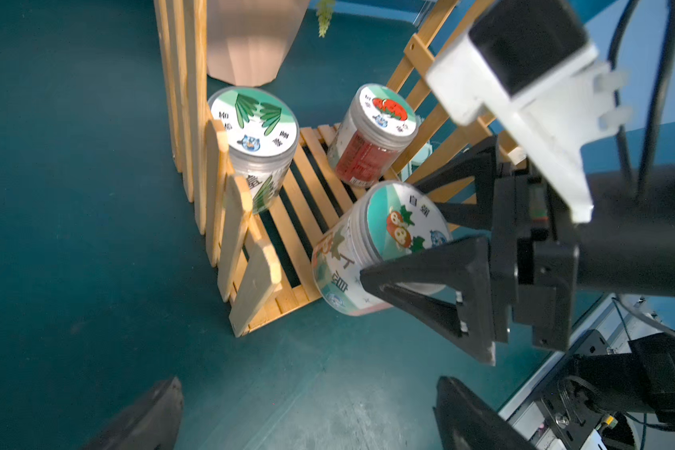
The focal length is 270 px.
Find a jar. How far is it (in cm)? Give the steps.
Position in the image: (378, 127)
Opposite edges: (342, 121), (400, 153)
Apparent size = √((400 - 342)² + (153 - 121)²) = 66 px
Physical size ≈ 7.5 cm
Depth = focal length · physical size / apparent size = 270 · 7.5 / 66 = 30.7 cm
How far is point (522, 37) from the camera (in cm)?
9.3
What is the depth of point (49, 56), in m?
0.312
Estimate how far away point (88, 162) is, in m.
0.277
